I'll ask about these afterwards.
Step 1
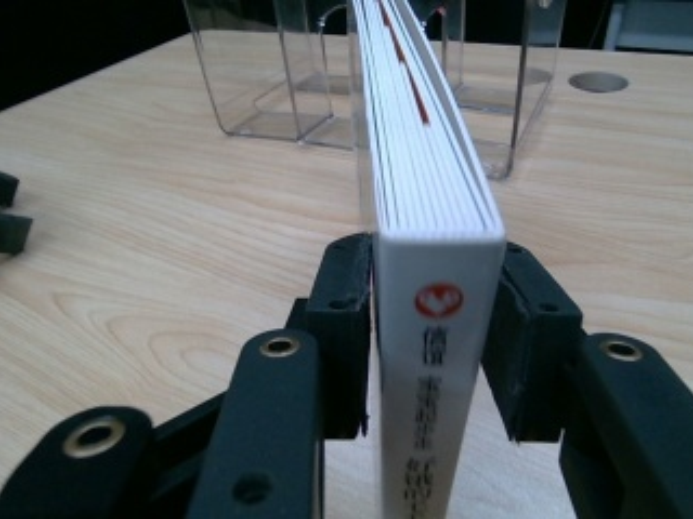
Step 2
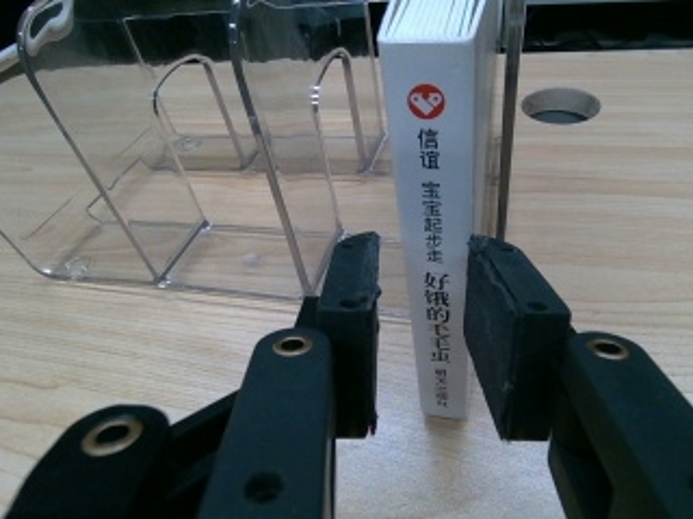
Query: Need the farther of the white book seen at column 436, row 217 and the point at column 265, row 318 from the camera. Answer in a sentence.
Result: From the camera's viewpoint, the farther of the white book seen at column 436, row 217 and the point at column 265, row 318 is the point at column 265, row 318.
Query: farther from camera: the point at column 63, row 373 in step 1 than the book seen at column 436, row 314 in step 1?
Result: yes
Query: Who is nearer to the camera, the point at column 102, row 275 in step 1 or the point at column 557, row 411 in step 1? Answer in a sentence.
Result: Between the point at column 102, row 275 in step 1 and the point at column 557, row 411 in step 1, the one that comes first in depth is the point at column 557, row 411 in step 1.
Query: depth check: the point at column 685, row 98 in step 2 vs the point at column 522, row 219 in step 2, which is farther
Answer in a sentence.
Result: Given the point at column 685, row 98 in step 2 and the point at column 522, row 219 in step 2, the farther one from the lens is the point at column 685, row 98 in step 2.
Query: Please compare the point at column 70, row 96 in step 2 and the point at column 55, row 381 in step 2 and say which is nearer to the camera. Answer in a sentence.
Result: Out of the point at column 70, row 96 in step 2 and the point at column 55, row 381 in step 2, closest to the camera is the point at column 70, row 96 in step 2.
